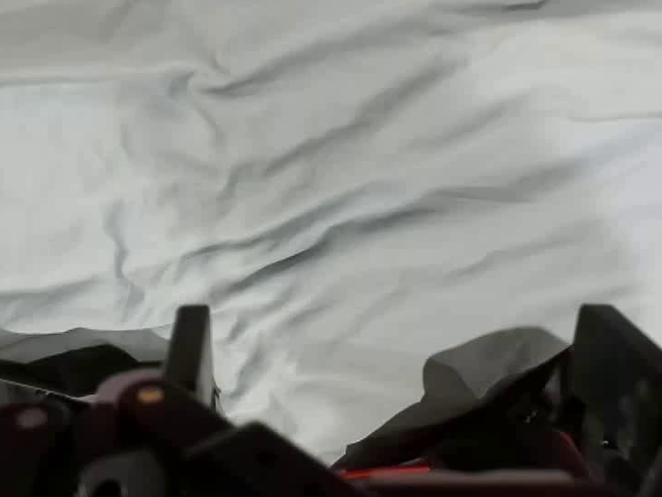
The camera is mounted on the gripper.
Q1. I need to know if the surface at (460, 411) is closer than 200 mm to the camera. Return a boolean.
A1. False

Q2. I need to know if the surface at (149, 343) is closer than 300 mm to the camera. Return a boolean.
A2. False

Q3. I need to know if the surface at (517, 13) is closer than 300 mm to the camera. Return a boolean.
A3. False

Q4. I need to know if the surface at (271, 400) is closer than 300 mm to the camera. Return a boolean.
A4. False

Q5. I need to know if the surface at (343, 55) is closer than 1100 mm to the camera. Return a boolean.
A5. True

